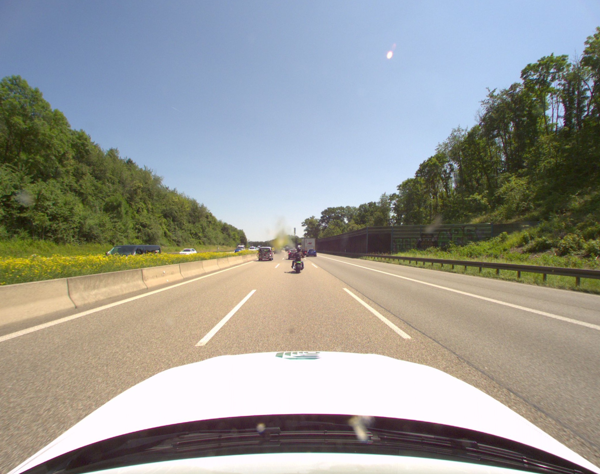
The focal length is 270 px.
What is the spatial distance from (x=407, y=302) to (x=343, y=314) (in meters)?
2.37

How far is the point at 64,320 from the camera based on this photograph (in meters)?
5.89

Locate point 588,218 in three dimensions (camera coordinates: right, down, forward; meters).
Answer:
(24.46, -1.52, 23.89)

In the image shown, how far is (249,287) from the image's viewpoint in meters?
10.6

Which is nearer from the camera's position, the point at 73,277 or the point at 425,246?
the point at 73,277

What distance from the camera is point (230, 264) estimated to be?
24764 millimetres

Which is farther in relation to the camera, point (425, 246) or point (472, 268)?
point (425, 246)

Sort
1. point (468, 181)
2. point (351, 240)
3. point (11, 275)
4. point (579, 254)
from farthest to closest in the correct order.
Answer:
point (468, 181) → point (351, 240) → point (579, 254) → point (11, 275)

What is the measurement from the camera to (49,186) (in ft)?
137

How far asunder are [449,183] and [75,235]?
8908cm

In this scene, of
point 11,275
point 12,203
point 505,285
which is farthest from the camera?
point 12,203

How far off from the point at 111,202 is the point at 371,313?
61.2 metres

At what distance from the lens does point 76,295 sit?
729cm

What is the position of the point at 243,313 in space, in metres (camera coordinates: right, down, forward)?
(-1.38, 1.83, 6.54)

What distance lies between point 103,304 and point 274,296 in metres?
4.94

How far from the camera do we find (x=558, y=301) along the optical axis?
7.63 m

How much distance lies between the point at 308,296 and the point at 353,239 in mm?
45414

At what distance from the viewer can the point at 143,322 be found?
570cm

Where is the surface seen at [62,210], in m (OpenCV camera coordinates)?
(-33.08, -3.56, 37.42)

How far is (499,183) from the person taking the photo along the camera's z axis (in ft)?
196

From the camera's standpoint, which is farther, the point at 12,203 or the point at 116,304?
the point at 12,203

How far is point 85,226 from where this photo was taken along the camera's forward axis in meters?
42.5

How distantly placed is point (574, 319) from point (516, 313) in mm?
936
